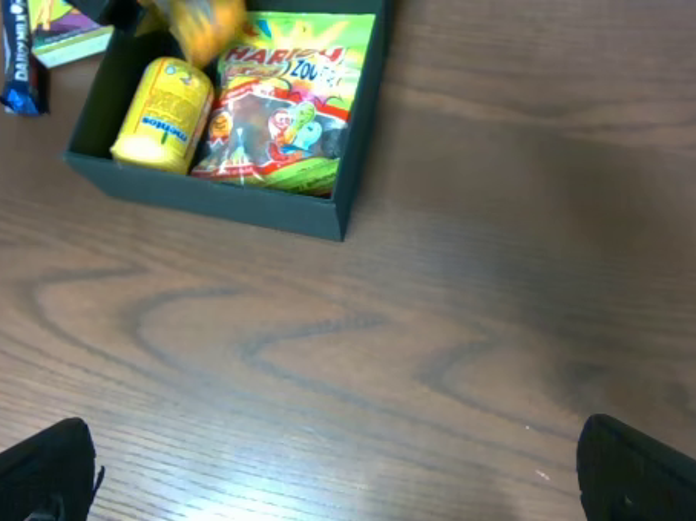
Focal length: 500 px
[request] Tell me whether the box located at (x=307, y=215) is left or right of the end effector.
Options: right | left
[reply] left
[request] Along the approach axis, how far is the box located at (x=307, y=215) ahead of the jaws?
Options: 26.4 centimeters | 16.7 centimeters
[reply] 26.4 centimeters
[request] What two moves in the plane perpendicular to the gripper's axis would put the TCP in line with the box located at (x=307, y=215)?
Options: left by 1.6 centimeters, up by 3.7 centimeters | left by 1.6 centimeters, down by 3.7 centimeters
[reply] left by 1.6 centimeters, down by 3.7 centimeters
